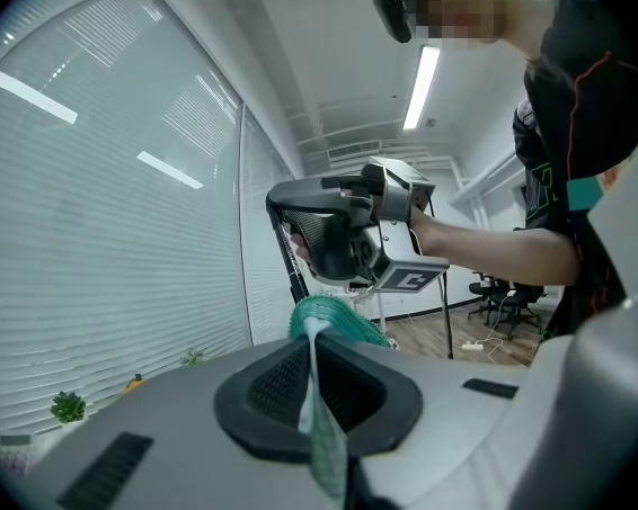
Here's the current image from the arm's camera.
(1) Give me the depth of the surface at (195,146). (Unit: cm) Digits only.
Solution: 54.9
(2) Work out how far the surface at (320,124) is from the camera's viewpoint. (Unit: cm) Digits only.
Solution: 229.1
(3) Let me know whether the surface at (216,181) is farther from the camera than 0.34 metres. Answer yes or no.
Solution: yes
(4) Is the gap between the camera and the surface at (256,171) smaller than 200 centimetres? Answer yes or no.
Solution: yes
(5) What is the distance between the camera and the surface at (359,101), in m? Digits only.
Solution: 1.972
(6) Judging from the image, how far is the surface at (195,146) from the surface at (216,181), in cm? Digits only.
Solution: 18.8
